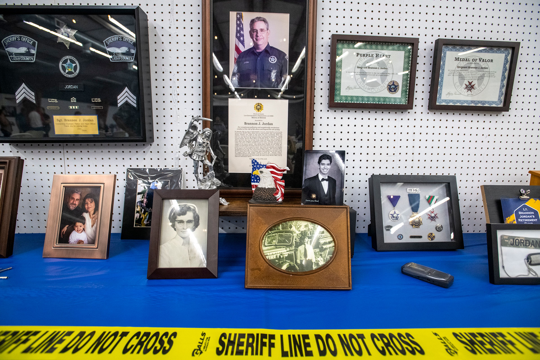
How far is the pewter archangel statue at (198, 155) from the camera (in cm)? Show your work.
Edges: (193, 115), (204, 189)
Physical span: about 31.8 cm
Span in pixels = sqrt((204 - 193)^2 + (189 - 115)^2) = 75 px
Focal length: about 250 px
Depth = focal length * physical span / span in pixels = 250 * 31.8 / 75 = 106.0 cm
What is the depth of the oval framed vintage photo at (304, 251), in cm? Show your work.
Edges: (246, 246), (350, 246)
Physical span: about 35.9 cm
Span in pixels = 350 - 246 = 104 px
Depth = focal length * physical span / span in pixels = 250 * 35.9 / 104 = 86.3 cm
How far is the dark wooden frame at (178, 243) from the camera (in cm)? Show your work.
Edges: (183, 189), (183, 278)
Physical span: about 31.9 cm
Span in pixels = 278 - 189 = 89 px
Depth = focal length * physical span / span in pixels = 250 * 31.9 / 89 = 89.6 cm
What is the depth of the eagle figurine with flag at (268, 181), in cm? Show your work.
Edges: (268, 163), (268, 203)
Physical span: about 17.4 cm
Span in pixels = 203 - 163 = 40 px
Depth = focal length * physical span / span in pixels = 250 * 17.4 / 40 = 108.8 cm
